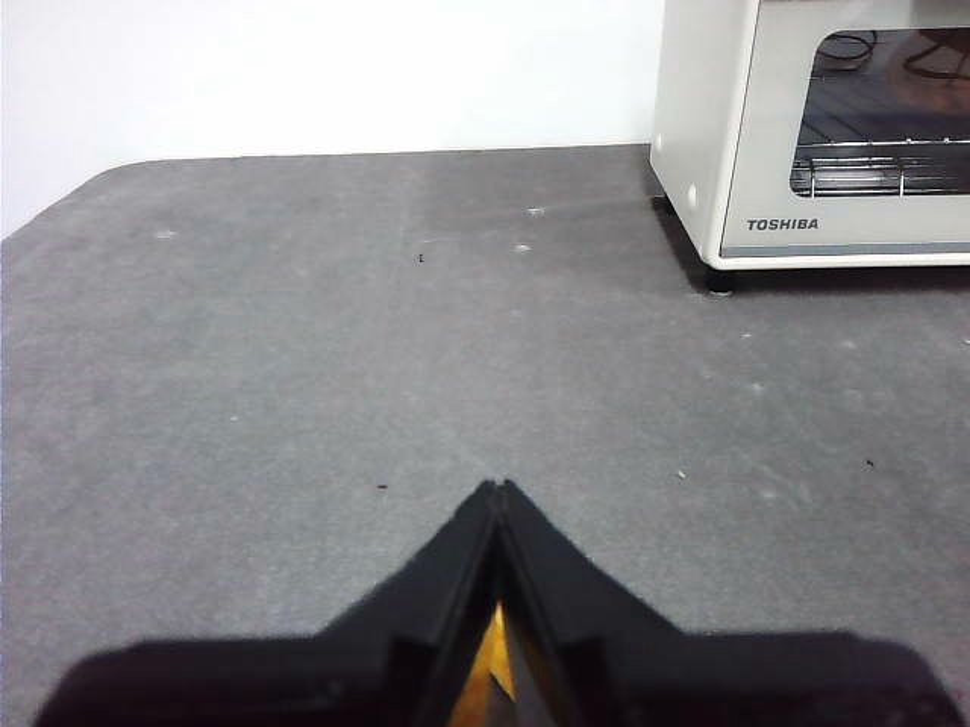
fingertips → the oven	357 mm.
